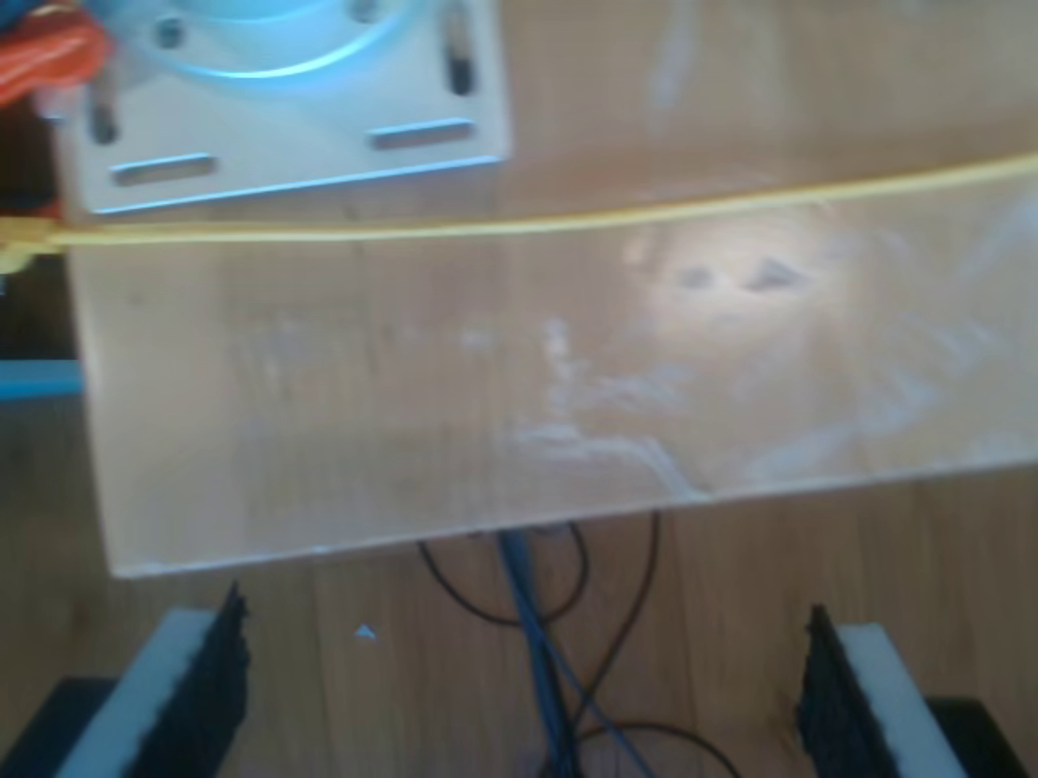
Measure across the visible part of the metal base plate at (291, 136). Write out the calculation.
True size ~ 13.2 cm
Edges: (41, 112), (506, 81)
Apparent size = sqrt((506 - 41)**2 + (112 - 81)**2) = 466 px
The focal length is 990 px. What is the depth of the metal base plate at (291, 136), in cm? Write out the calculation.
Depth = focal length * true size / apparent size = 990 * 13.2 / 466 = 28.0 cm
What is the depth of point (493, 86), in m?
0.29
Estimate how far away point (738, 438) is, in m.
0.30
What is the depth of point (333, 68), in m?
0.29
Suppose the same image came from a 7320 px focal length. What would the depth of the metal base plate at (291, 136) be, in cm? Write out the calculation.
Depth = focal length * true size / apparent size = 7320 * 13.2 / 466 = 207.3 cm
